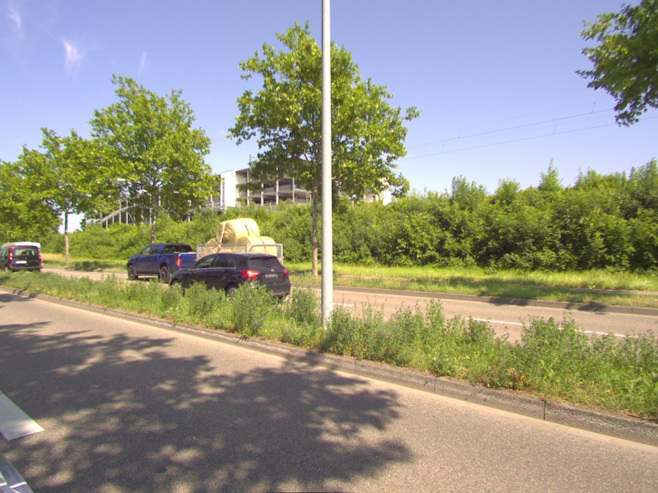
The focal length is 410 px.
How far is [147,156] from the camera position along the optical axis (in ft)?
81.7

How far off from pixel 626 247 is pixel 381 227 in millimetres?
14238

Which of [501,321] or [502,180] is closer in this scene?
[501,321]

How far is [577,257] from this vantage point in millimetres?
20949

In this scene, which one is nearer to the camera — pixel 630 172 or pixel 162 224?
pixel 630 172

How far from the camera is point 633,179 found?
2637 centimetres

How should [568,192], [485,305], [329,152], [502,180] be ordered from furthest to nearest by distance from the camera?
[502,180] > [568,192] > [485,305] > [329,152]

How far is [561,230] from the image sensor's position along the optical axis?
22.9 meters

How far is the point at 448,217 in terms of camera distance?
28.7 metres

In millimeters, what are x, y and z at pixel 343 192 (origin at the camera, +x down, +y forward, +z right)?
(-2608, 20610, 720)

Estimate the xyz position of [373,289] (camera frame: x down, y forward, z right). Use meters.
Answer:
(1.43, 14.17, 1.51)

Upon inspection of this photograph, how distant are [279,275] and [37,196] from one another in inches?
1333

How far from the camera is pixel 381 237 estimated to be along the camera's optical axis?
1176 inches

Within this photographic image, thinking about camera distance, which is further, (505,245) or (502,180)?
(502,180)

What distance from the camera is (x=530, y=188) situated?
91.2ft

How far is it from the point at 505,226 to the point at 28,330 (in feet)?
76.6

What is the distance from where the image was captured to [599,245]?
20.4 m

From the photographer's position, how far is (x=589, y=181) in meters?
28.0

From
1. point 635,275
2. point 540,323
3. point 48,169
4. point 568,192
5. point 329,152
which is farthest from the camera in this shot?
point 48,169

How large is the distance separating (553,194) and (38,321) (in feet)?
93.1

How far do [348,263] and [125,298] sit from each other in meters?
21.0

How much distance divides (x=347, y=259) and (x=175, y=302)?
909 inches

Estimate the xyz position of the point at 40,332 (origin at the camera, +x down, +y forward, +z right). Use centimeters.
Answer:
(150, 716, -519)
